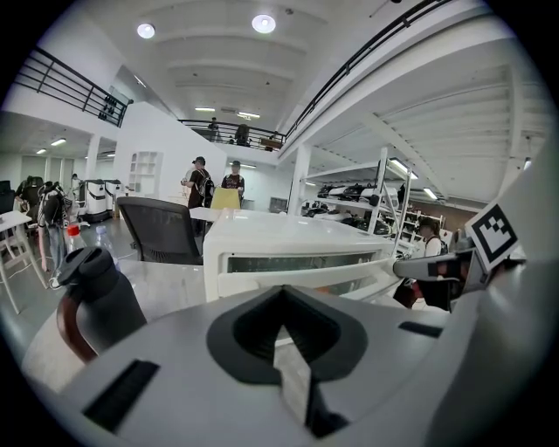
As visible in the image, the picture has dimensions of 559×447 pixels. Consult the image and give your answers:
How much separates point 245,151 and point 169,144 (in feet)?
8.542

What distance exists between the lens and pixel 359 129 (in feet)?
6.367

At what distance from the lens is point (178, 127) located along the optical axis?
243.8cm

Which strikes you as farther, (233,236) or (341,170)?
(341,170)

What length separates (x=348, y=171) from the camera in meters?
1.549

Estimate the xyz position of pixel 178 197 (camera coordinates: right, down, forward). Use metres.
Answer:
(-2.622, -0.620, 2.893)

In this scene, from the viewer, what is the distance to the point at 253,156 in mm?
4619

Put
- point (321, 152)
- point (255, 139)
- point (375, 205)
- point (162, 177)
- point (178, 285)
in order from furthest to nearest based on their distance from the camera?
point (255, 139)
point (321, 152)
point (162, 177)
point (375, 205)
point (178, 285)

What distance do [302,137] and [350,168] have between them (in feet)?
6.074

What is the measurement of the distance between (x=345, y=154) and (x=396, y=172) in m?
2.596

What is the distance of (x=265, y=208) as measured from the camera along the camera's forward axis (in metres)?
5.585

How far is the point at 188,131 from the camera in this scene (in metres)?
2.565

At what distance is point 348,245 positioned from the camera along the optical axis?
204 mm

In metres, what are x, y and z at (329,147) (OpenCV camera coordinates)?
(1.348, -1.989, 3.147)

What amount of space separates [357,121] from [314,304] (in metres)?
2.448

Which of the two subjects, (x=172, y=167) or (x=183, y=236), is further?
(x=172, y=167)

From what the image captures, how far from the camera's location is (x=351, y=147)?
2.748 m

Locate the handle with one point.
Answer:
(306,276)
